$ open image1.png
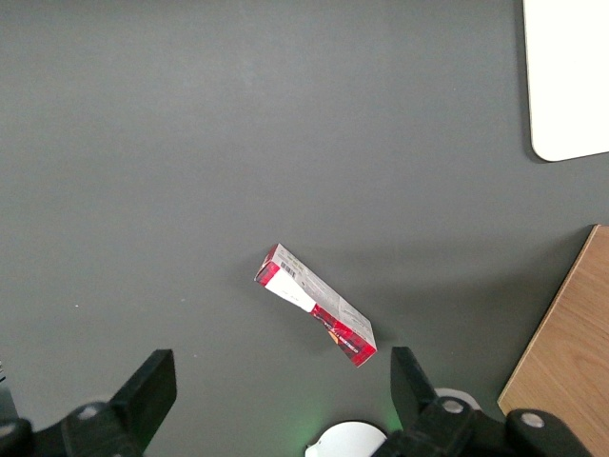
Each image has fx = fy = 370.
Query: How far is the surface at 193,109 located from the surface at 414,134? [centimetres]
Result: About 34.2 cm, straight-line.
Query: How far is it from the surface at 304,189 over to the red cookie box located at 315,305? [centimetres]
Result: roughly 18.5 cm
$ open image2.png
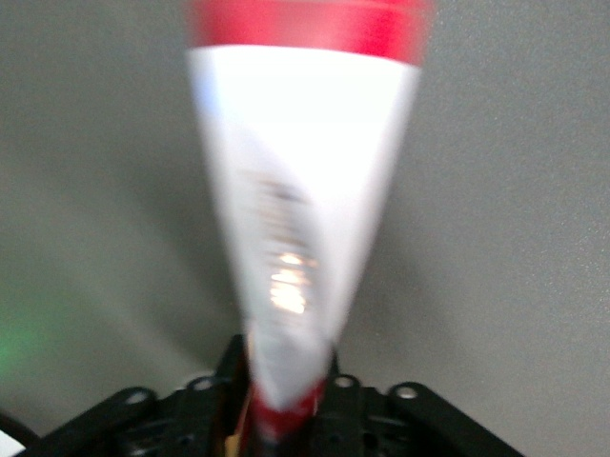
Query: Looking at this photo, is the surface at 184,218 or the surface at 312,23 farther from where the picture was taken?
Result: It's the surface at 184,218.
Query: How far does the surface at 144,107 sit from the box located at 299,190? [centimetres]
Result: They're about 11.9 cm apart.
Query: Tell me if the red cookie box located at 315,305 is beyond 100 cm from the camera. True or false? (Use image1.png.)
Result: false
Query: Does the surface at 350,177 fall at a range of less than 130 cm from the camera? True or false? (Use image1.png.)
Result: true
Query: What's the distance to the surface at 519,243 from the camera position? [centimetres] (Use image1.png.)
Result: Approximately 59.5 cm.
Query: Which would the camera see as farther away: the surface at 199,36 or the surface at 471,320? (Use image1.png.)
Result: The surface at 471,320 is the more distant one.
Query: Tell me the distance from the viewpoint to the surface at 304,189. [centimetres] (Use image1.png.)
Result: That's 59.4 cm.
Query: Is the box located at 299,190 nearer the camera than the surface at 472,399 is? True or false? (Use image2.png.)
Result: true
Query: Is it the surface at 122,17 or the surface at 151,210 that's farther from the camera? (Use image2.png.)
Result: I think the surface at 151,210.
